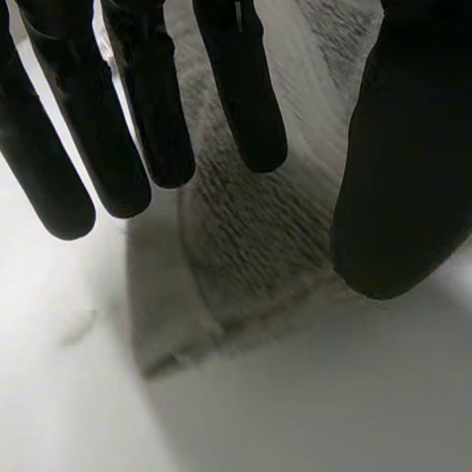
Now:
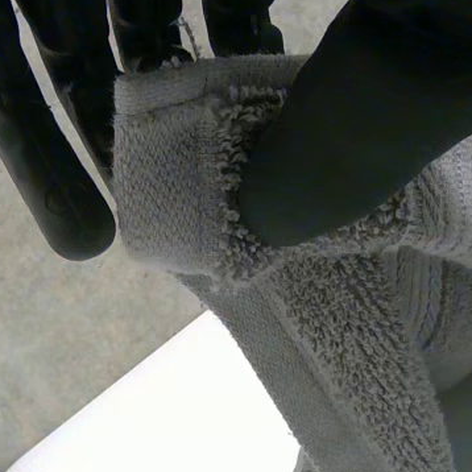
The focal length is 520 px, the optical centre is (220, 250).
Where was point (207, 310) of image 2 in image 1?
hidden
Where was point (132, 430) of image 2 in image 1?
out of view
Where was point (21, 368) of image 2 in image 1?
out of view
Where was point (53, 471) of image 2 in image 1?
out of view
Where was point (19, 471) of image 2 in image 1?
out of view
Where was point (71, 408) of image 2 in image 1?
out of view
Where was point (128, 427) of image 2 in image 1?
out of view
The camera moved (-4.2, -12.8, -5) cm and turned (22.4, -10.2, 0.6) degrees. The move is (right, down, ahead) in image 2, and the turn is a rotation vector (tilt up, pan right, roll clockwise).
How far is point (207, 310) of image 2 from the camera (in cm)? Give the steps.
In image 1: hidden, so can't triangulate
Depth ≈ 78.8 cm
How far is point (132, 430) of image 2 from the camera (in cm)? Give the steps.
In image 1: out of view, so can't triangulate
Depth ≈ 59.6 cm
